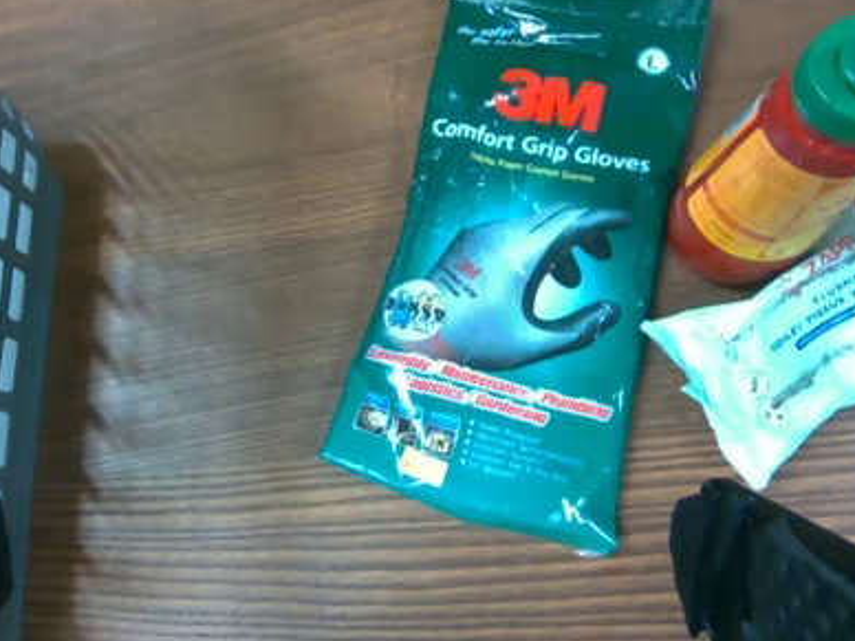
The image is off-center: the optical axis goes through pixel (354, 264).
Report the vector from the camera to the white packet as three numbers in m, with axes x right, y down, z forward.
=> (0.186, 0.038, 0.305)
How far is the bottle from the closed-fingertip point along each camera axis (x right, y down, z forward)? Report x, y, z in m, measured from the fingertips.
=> (0.151, -0.077, 0.129)
